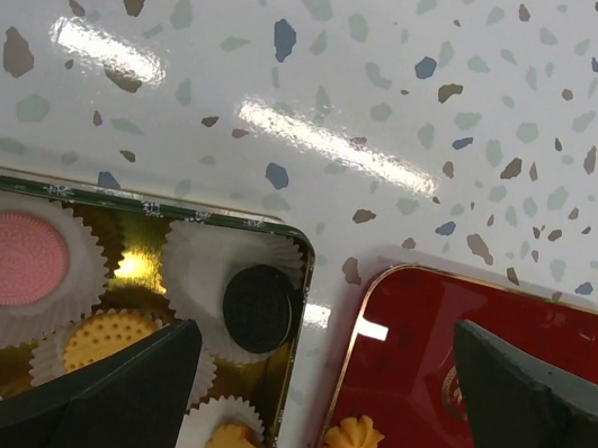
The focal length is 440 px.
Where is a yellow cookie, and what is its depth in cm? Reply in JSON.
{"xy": [101, 336], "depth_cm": 21.9}
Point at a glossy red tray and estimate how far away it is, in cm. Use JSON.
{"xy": [398, 381], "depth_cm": 30.9}
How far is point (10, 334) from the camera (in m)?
0.20
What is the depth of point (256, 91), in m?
0.24
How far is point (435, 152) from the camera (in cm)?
28.5
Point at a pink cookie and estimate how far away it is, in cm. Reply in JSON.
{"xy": [24, 252], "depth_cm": 20.2}
